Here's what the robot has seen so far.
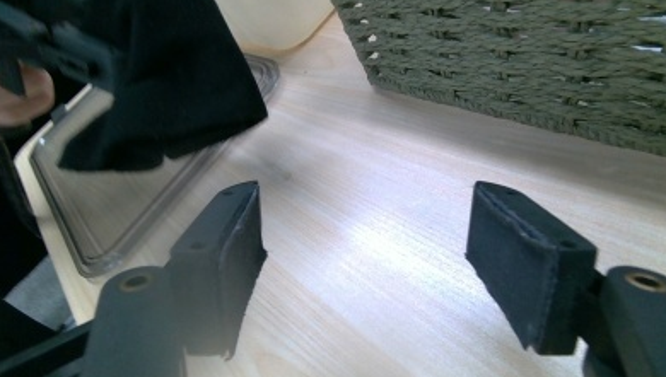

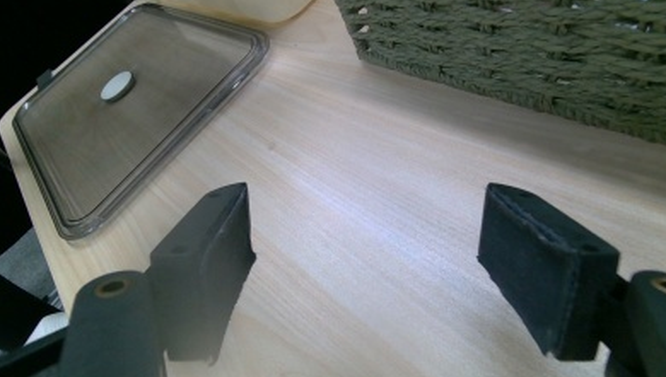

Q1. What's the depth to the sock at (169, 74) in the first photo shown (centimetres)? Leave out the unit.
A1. 16.5

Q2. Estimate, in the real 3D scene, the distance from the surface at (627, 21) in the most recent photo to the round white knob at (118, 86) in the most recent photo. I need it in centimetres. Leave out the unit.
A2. 37.5

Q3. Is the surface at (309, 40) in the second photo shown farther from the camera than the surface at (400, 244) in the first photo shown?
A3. Yes.

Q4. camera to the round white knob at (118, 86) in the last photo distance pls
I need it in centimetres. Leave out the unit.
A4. 34.4

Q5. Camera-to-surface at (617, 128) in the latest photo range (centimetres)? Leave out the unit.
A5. 14.3

